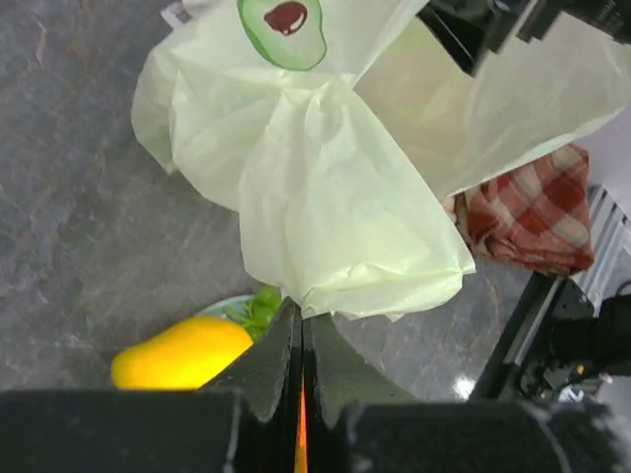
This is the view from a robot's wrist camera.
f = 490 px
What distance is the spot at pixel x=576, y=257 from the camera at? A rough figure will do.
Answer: approx. 66 cm
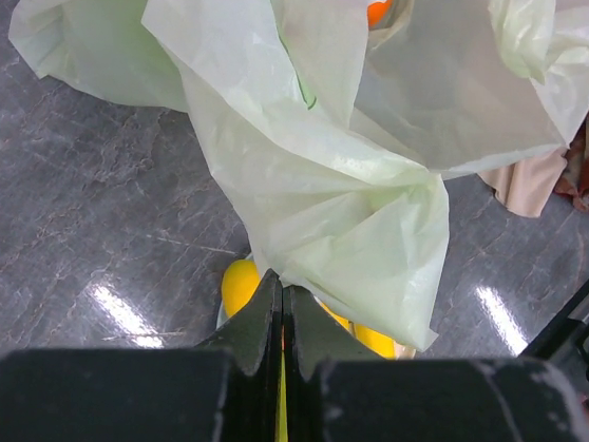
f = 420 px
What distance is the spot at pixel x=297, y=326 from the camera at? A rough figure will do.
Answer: approx. 9 cm
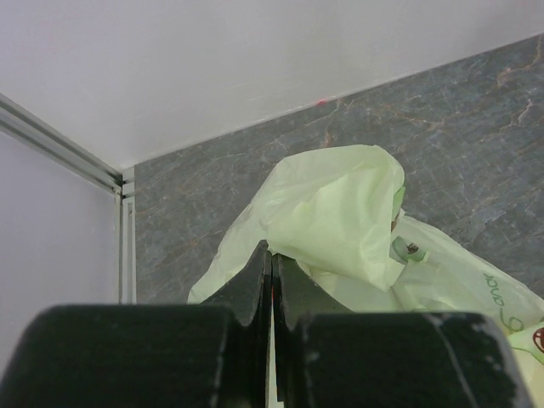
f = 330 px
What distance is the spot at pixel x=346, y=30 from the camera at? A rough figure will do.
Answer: approx. 43 cm
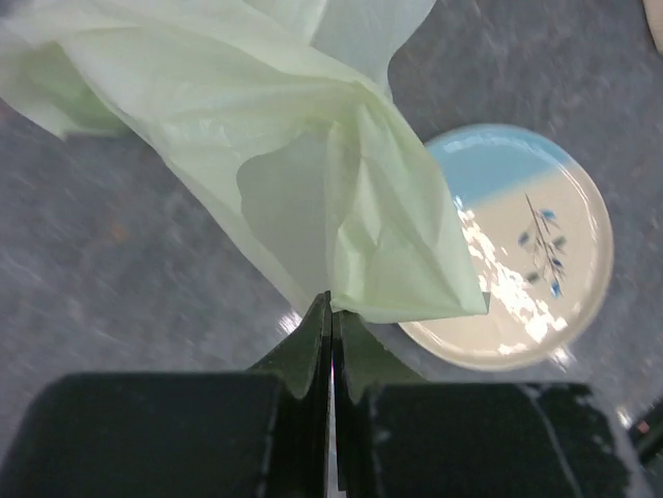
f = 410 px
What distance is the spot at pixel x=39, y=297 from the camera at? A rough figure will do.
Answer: approx. 36 cm
